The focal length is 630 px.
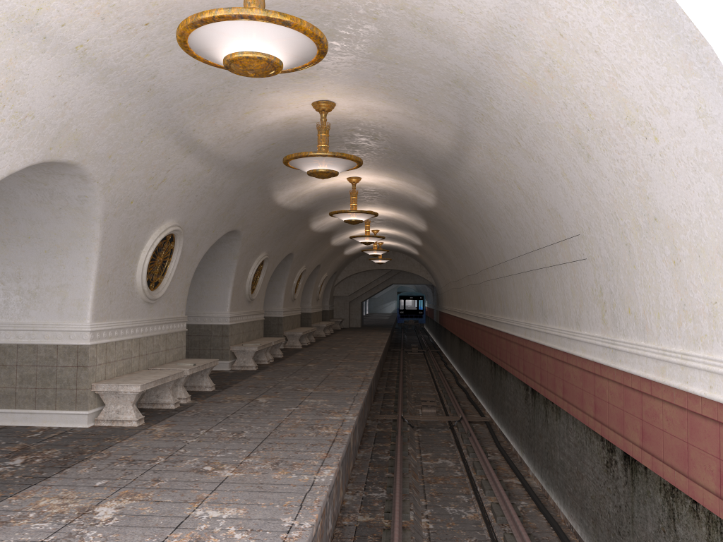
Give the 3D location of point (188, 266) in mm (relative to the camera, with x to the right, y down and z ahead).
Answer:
(-2899, -77, 10473)

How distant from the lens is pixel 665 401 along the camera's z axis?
4.42 meters

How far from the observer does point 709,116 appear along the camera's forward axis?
3150 millimetres

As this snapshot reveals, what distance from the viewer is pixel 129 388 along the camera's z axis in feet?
24.5

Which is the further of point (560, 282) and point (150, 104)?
point (560, 282)

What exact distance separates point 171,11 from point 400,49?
2.03 m

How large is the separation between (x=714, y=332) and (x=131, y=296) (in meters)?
7.15

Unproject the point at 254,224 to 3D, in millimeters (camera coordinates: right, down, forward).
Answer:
(-2183, -958, 12779)

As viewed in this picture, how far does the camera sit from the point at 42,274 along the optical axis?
295 inches

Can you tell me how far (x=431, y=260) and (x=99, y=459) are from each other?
65.3 feet

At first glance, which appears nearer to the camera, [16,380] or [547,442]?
[16,380]

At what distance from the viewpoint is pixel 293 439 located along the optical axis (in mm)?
6888

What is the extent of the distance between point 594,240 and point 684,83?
98.2 inches

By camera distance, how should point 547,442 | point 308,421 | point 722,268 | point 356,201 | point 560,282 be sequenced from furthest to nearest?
1. point 356,201
2. point 547,442
3. point 308,421
4. point 560,282
5. point 722,268

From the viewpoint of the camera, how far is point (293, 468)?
569 cm

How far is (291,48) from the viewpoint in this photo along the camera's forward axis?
4.09 metres

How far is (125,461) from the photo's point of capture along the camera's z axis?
5906 mm

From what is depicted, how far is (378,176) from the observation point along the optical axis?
40.7 feet

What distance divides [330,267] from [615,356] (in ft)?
71.7

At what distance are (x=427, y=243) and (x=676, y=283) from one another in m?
16.6

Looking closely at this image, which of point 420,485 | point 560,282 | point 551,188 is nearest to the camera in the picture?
point 551,188

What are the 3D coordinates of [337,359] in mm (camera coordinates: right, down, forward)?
(-603, 2258, 15955)

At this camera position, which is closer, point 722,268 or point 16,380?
point 722,268
